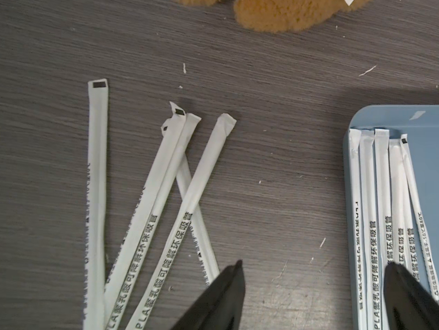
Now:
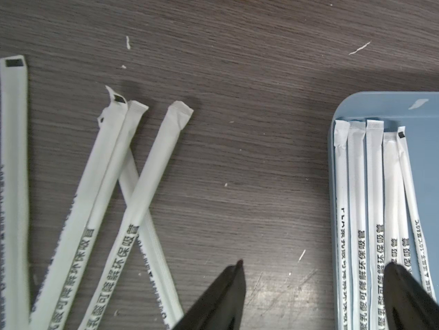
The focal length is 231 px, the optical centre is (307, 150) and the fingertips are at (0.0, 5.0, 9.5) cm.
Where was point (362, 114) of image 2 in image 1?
[371, 124]
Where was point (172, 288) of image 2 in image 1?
[216, 268]
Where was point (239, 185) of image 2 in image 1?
[271, 183]
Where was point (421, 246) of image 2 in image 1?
[424, 235]
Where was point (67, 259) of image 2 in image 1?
[135, 240]
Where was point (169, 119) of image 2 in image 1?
[218, 127]
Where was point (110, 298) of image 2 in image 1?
[167, 274]
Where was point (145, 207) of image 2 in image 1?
[197, 199]
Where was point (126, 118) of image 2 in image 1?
[184, 127]
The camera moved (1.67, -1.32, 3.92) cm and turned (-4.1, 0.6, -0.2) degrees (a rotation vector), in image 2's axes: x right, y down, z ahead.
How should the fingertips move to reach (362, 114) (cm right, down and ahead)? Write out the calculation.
Match in image 1: (371, 124)
Lens distortion: small
With the camera's turn undone = (371, 124) rotated by (4.1, -0.6, 0.2) degrees = (369, 107)
Shift in x = 369 - 362 = 7 px, too small to triangulate
Depth ≈ 19.7 cm
Right of the camera ≈ 4.7 cm
Down from the camera ≈ -2.8 cm
From the fingertips = (right, down, depth) - fingertips = (4.7, -2.8, 19.7) - (0.0, 5.0, 9.5) = (4.7, -7.8, 10.2) cm
Between the fingers? no
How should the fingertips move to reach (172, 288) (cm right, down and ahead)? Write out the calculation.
Match in image 1: (216, 268)
Lens distortion: small
With the camera's turn undone = (216, 268) rotated by (4.1, -0.6, 0.2) degrees = (216, 248)
Shift in x = 216 - 172 = 44 px
Pixels from centre = 216 - 307 = -91 px
Depth = (focal length × move right - pixels from centre × move ahead) / shift = (231 × 1.67 - (-91) × 3.92) / 44 = (385.77 - (-356.72)) / 44 = 742.49 / 44 = 16.9 cm
Right of the camera ≈ -9.9 cm
Down from the camera ≈ 9.5 cm
From the fingertips = (right, down, depth) - fingertips = (-9.9, 9.5, 16.9) - (0.0, 5.0, 9.5) = (-9.9, 4.5, 7.4) cm
Between the fingers? no
